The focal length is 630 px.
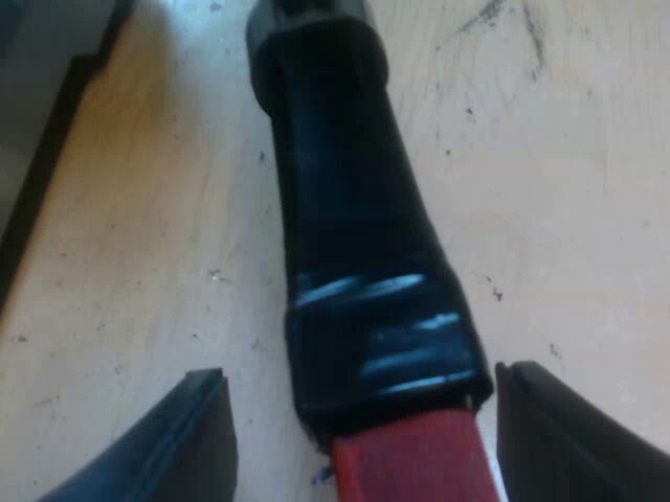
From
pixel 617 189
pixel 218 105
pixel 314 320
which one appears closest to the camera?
pixel 314 320

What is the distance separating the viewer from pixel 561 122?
25.0 cm

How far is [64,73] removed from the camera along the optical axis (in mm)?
242

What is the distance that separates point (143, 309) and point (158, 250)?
0.023 meters

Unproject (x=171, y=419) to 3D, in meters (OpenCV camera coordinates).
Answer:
(-0.026, 0.023, 0.095)

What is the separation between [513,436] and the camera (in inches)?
4.29

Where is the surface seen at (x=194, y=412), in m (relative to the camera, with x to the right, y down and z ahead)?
(-0.023, 0.022, 0.097)

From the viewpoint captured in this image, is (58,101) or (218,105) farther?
(218,105)

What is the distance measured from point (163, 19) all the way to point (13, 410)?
177 mm

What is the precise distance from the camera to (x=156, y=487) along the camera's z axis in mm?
80

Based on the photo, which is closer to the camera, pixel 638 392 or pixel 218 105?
pixel 638 392

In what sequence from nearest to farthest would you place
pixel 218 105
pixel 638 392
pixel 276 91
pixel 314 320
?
pixel 314 320, pixel 276 91, pixel 638 392, pixel 218 105

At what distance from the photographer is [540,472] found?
0.319 feet

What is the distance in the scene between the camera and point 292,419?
0.671 feet

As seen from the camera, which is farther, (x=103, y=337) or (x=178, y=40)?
(x=178, y=40)

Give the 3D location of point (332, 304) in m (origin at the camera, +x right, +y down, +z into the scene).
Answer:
(-0.002, 0.005, 0.086)

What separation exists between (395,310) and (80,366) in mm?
165

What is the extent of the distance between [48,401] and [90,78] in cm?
13.5

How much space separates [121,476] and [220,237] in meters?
0.160

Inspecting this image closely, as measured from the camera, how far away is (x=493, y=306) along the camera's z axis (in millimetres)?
218

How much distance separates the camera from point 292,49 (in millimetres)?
111

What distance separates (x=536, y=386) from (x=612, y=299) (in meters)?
0.130

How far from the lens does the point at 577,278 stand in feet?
0.724
